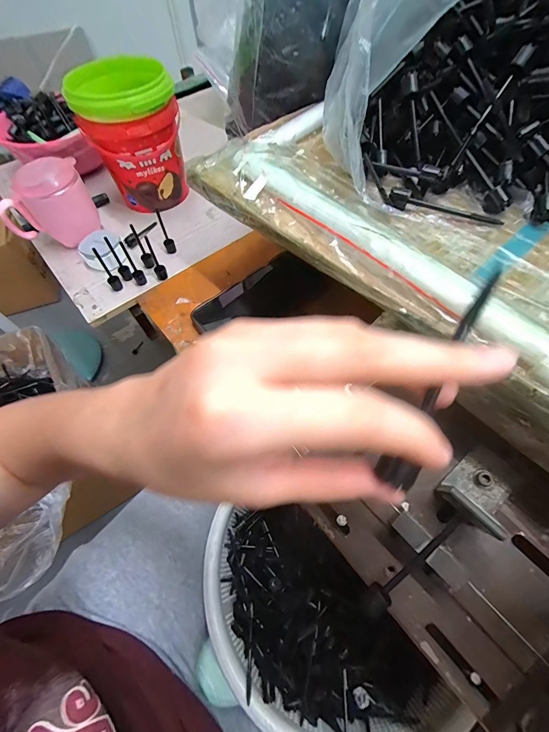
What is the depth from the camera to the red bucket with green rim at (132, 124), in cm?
47.2
